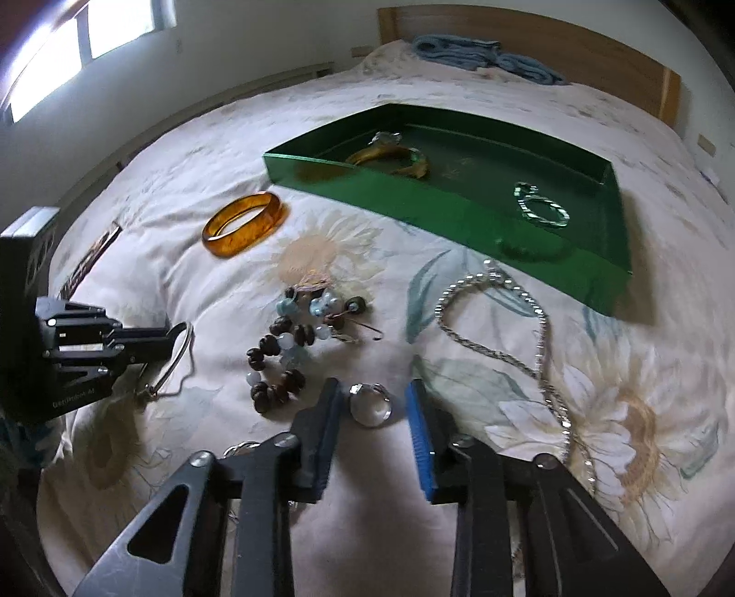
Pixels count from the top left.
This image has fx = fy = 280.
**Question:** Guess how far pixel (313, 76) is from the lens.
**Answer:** Maybe 1444 mm.

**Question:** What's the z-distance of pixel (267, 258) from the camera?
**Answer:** It's roughly 173 mm from the lens.

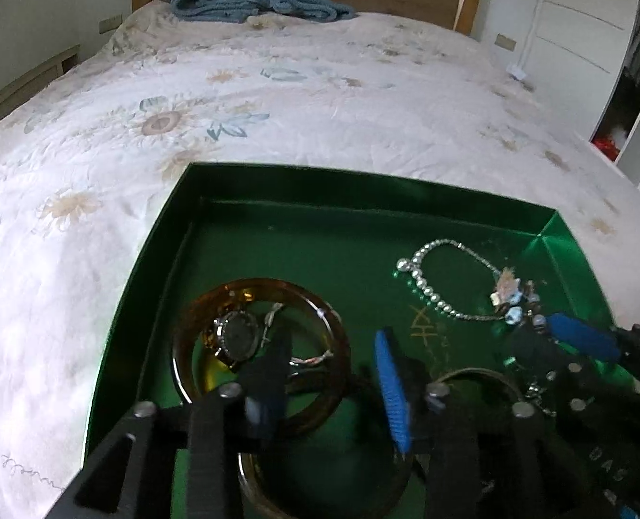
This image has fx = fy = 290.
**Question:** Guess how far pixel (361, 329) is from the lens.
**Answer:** Maybe 148 mm.

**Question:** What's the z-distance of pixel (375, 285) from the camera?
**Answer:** It's roughly 166 mm from the lens.

